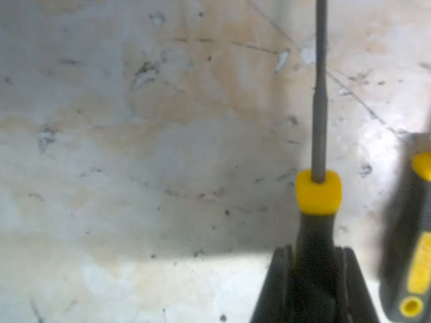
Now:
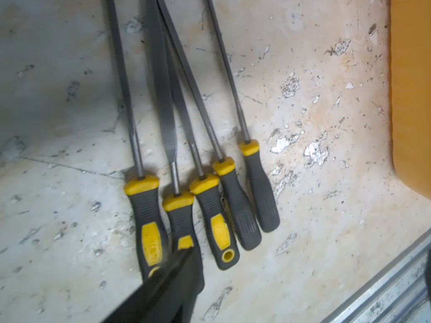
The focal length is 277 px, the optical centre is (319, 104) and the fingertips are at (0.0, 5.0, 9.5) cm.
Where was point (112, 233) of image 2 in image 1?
[366, 213]
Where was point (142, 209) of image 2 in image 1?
out of view
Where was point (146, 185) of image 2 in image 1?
out of view
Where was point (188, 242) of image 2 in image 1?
out of view
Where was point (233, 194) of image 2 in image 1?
out of view
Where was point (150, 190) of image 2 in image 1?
out of view
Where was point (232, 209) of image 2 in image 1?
out of view
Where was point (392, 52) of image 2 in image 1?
out of view
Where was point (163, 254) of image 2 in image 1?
[428, 284]
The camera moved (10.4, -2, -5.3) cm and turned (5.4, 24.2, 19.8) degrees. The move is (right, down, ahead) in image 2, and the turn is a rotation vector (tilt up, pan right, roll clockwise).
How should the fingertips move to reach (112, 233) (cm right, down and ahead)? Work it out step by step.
Match in image 1: (366, 213)
Lens distortion: small
Without the rotation = (366, 213) rotated by (-5.4, -24.2, -19.8) degrees = (290, 240)
Parallax in x = 290 - 112 = 178 px
Pixels from centre = 290 - 319 = -29 px
Depth = (focal length * move right - pixels from centre * move ahead) / parallax = (277 * 10.4 - (-29) * (-5.3)) / 178 = (2880.8 - 153.7) / 178 = 2727.1 / 178 = 15.3 cm
Right of the camera ~ -11.4 cm
Down from the camera ~ 6.7 cm
From the fingertips = (right, down, depth) - fingertips = (-11.4, 6.7, 15.3) - (0.0, 5.0, 9.5) = (-11.4, 1.7, 5.8) cm
Between the fingers? no
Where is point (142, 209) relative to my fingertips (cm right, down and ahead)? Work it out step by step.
Match in image 1: out of view, so can't triangulate
Depth by eye ~ 15.1 cm
Right of the camera ~ -9.6 cm
Down from the camera ~ 5.3 cm
From the fingertips = (right, down, depth) - fingertips = (-9.6, 5.3, 15.1) - (0.0, 5.0, 9.5) = (-9.6, 0.3, 5.6) cm
Between the fingers? no
